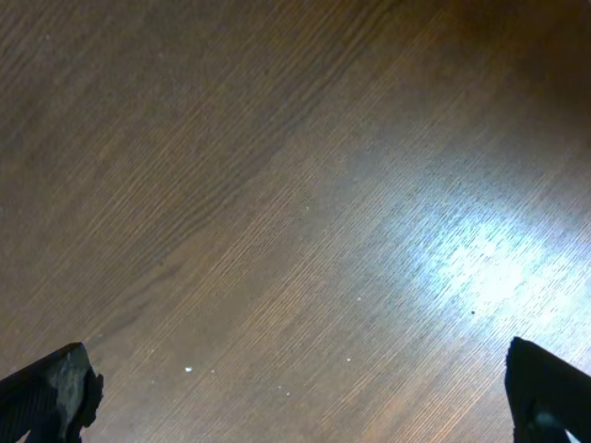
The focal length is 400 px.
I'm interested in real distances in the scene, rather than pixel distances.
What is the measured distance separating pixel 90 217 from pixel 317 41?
213 mm

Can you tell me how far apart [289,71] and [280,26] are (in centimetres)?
3.3

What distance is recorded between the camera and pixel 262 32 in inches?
11.41

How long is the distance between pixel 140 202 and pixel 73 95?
88 mm

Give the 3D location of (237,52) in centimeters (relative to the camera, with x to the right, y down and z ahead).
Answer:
(-4.3, -12.4, 28.9)

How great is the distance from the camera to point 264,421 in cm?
33.9

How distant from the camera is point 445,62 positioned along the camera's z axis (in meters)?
0.313

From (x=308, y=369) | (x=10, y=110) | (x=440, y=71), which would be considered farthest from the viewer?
(x=308, y=369)

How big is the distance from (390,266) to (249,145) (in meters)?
0.151

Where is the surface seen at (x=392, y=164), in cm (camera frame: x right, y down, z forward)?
(7.7, -4.6, 32.0)

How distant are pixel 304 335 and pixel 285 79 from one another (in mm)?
204

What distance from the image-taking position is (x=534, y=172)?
0.339m

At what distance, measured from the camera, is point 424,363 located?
0.353 meters

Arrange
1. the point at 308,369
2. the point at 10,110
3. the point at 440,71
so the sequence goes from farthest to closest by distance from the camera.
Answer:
the point at 308,369 > the point at 440,71 > the point at 10,110

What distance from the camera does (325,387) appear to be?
34.2cm

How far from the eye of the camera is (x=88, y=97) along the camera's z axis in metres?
0.279

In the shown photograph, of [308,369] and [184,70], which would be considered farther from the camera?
[308,369]

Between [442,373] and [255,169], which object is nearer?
[255,169]

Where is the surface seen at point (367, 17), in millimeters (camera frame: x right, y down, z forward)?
(54, -153, 299)

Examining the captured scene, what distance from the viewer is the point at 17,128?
0.901 ft

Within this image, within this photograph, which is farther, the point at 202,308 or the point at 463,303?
the point at 463,303

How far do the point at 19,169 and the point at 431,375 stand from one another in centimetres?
37.1

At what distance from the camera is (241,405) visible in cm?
33.3
